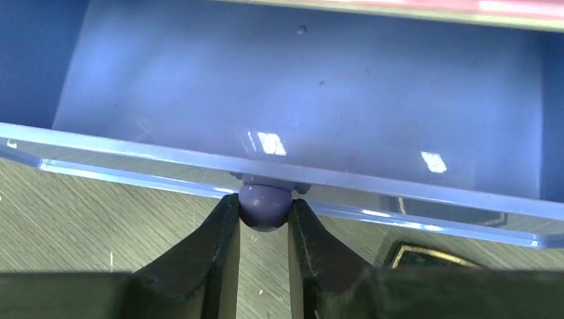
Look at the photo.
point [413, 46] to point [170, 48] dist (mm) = 113
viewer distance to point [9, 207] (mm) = 271
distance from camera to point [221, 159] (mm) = 115
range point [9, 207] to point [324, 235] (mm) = 260
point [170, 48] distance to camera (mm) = 187
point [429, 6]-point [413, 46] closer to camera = point [429, 6]
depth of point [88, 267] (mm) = 260
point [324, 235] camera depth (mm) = 105
